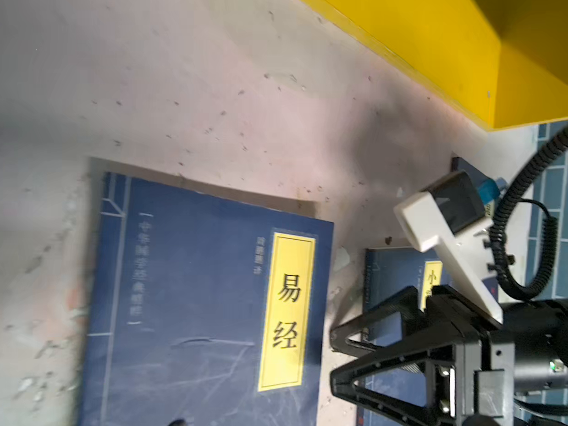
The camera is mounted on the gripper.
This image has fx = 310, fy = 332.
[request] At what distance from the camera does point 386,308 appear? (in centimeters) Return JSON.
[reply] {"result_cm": 23.2}
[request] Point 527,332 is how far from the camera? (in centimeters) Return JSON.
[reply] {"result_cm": 16.6}
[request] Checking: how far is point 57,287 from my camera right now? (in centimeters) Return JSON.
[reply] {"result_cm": 14.1}
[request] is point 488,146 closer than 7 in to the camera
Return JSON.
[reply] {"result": false}
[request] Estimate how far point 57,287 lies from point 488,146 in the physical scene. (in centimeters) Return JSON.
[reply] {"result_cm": 49.0}
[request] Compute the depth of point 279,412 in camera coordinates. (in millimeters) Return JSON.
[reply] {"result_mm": 192}
